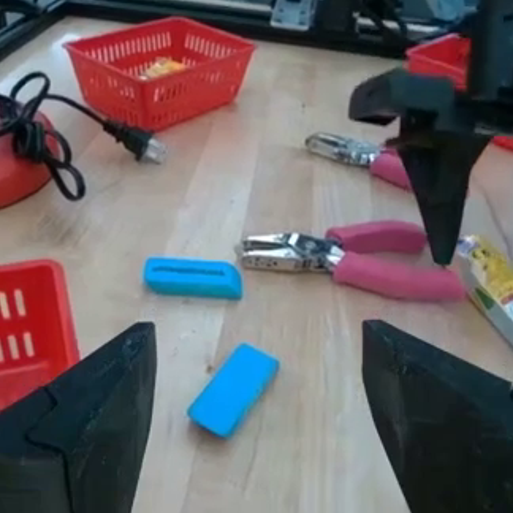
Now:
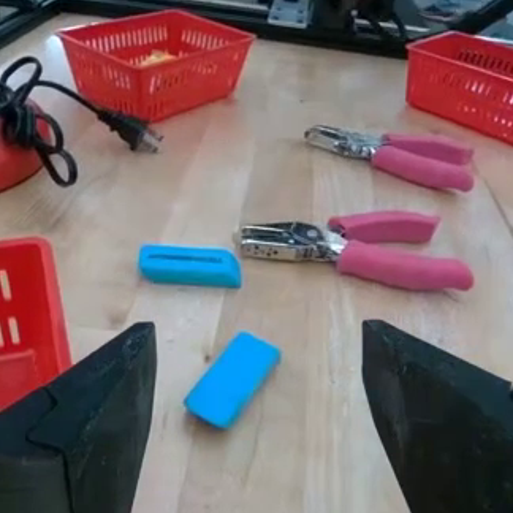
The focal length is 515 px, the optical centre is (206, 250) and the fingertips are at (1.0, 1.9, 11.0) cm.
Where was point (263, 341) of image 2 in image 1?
[263, 352]
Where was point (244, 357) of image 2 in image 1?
[245, 367]
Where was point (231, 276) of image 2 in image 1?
[233, 288]
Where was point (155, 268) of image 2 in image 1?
[160, 281]
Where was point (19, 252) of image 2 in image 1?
[33, 273]
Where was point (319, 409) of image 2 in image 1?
[315, 417]
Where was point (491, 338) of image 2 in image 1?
[481, 346]
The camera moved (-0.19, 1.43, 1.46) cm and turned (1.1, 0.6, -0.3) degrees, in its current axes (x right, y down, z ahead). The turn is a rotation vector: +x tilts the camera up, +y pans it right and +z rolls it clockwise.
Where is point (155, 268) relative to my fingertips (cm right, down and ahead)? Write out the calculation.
Match in image 1: (160, 281)
Lens distortion: small
With the camera's turn undone = (160, 281) rotated by (-1.1, -0.6, 0.3) degrees = (154, 291)
Disparity in y = 291 − 268 = 23 px
Pixels from centre = 291 − 250 = 41 px
Depth = (focal length × move down − pixels from centre × move ahead) ÷ disparity = (515 × 1.43 − 41 × 1.46) ÷ 23 = (736.45 − 59.86) ÷ 23 = 676.59 ÷ 23 = 29.4 cm
Right of the camera = (x − centre x) × depth ÷ focal length = (155 − 206) × 29.4 ÷ 515 = -2.9 cm
Down from the camera = (y − centre y) × depth ÷ focal length = (268 − 250) × 29.4 ÷ 515 = 1.0 cm
From the fingertips = (right, down, depth) − fingertips = (-2.9, 1.0, 29.4) − (1.0, 1.9, 11.0) = (-3.9, -0.9, 18.4) cm
Between the fingers? no
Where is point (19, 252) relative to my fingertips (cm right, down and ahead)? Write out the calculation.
Match in image 1: (33, 273)
Lens distortion: small
With the camera's turn undone = (33, 273) rotated by (-1.1, -0.6, 0.3) degrees = (27, 282)
Disparity in y = 282 − 252 = 30 px
Pixels from centre = 282 − 250 = 32 px
Depth = (focal length × move down − pixels from centre × move ahead) ÷ disparity = (515 × 1.43 − 32 × 1.46) ÷ 30 = (736.45 − 46.72) ÷ 30 = 689.73 ÷ 30 = 23.0 cm
Right of the camera = (x − centre x) × depth ÷ focal length = (19 − 206) × 23.0 ÷ 515 = -8.4 cm
Down from the camera = (y − centre y) × depth ÷ focal length = (252 − 250) × 23.0 ÷ 515 = 0.1 cm
From the fingertips = (right, down, depth) − fingertips = (-8.4, 0.1, 23.0) − (1.0, 1.9, 11.0) = (-9.4, -1.8, 12.0) cm
Between the fingers? no
